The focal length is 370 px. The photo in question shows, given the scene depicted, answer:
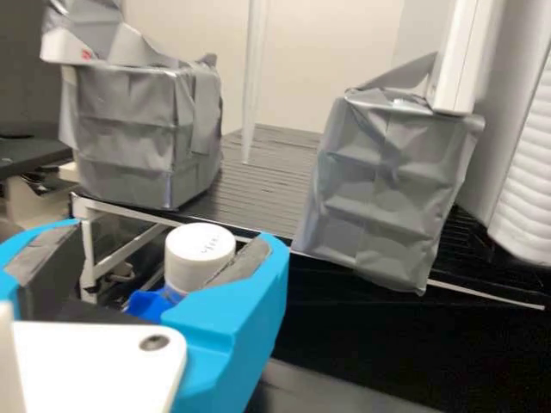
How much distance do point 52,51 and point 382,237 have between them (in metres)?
0.270

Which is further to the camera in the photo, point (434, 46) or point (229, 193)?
point (229, 193)

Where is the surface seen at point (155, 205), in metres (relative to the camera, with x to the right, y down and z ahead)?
(-0.102, -0.002, 0.319)

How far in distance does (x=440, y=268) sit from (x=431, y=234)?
5.6cm

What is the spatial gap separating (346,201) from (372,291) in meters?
0.303

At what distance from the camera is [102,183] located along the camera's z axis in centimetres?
32.6

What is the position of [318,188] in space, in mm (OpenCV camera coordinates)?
(29, -12, 251)

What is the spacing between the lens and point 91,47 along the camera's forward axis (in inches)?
11.68

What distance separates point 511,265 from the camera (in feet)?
0.805

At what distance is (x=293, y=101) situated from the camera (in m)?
0.810

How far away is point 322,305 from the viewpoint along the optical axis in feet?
1.608

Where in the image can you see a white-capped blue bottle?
[200, 251]

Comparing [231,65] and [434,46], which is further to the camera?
[231,65]

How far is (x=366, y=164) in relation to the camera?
0.772ft

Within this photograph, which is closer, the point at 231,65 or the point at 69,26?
the point at 69,26

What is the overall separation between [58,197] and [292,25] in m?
0.579

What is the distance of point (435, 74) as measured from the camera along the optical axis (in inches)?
9.48

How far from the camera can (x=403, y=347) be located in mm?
459
